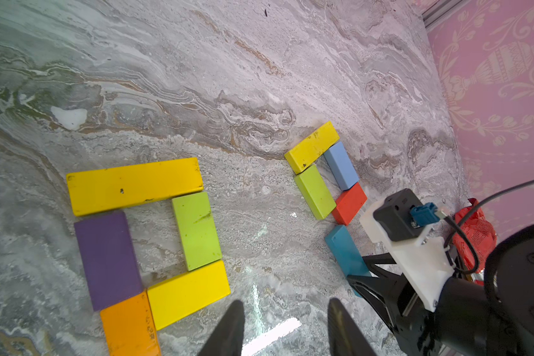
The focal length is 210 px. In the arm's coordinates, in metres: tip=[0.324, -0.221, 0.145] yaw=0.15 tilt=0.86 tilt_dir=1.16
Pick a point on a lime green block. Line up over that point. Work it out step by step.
Lime green block: pixel (192, 205)
Where the gripper would land: (217, 275)
Gap right in the picture: about -0.026 m
Gap up in the picture: about 0.056 m
Picture right, in the arm's axes = (cos(yaw), sin(yaw)) = (cos(0.15), sin(0.15)) = (0.989, 0.149)
Picture up, in the arm's axes = (-sin(yaw), cos(yaw)) = (-0.149, 0.989)
Move = gap right * picture right + gap up * picture up = -0.026 * (0.989, 0.149) + 0.056 * (-0.149, 0.989) = (-0.034, 0.052) m
Target = tip + move = (0.324, -0.221) + (-0.034, 0.052) = (0.290, -0.169) m
Length of the move = sqrt((-0.034)^2 + 0.052^2) = 0.062 m
Lined up already (within 0.02 m)? 0.062 >= 0.02, so no
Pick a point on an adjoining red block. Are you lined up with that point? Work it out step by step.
Adjoining red block: pixel (351, 200)
Where the gripper would land: (217, 275)
Gap right in the picture: about 0.178 m
Gap up in the picture: about 0.078 m
Picture right, in the arm's axes = (cos(yaw), sin(yaw)) = (cos(0.15), sin(0.15)) = (0.989, 0.149)
Picture up, in the arm's axes = (-sin(yaw), cos(yaw)) = (-0.149, 0.989)
Move = gap right * picture right + gap up * picture up = 0.178 * (0.989, 0.149) + 0.078 * (-0.149, 0.989) = (0.164, 0.104) m
Target = tip + move = (0.324, -0.221) + (0.164, 0.104) = (0.488, -0.117) m
Length of the move = sqrt(0.164^2 + 0.104^2) = 0.194 m
Lined up (within 0.02 m)? 0.194 >= 0.02, so no
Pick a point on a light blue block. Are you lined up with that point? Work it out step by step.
Light blue block: pixel (336, 157)
Where the gripper would land: (217, 275)
Gap right in the picture: about 0.153 m
Gap up in the picture: about 0.135 m
Picture right, in the arm's axes = (cos(yaw), sin(yaw)) = (cos(0.15), sin(0.15)) = (0.989, 0.149)
Picture up, in the arm's axes = (-sin(yaw), cos(yaw)) = (-0.149, 0.989)
Move = gap right * picture right + gap up * picture up = 0.153 * (0.989, 0.149) + 0.135 * (-0.149, 0.989) = (0.131, 0.156) m
Target = tip + move = (0.324, -0.221) + (0.131, 0.156) = (0.455, -0.065) m
Length of the move = sqrt(0.131^2 + 0.156^2) = 0.204 m
Lined up (within 0.02 m)? 0.204 >= 0.02, so no
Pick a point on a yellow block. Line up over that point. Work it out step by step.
Yellow block: pixel (120, 187)
Where the gripper would land: (217, 275)
Gap right in the picture: about -0.079 m
Gap up in the picture: about 0.066 m
Picture right, in the arm's axes = (cos(yaw), sin(yaw)) = (cos(0.15), sin(0.15)) = (0.989, 0.149)
Picture up, in the arm's axes = (-sin(yaw), cos(yaw)) = (-0.149, 0.989)
Move = gap right * picture right + gap up * picture up = -0.079 * (0.989, 0.149) + 0.066 * (-0.149, 0.989) = (-0.088, 0.054) m
Target = tip + move = (0.324, -0.221) + (-0.088, 0.054) = (0.236, -0.167) m
Length of the move = sqrt((-0.088)^2 + 0.054^2) = 0.103 m
Lined up already (within 0.02 m)? 0.103 >= 0.02, so no
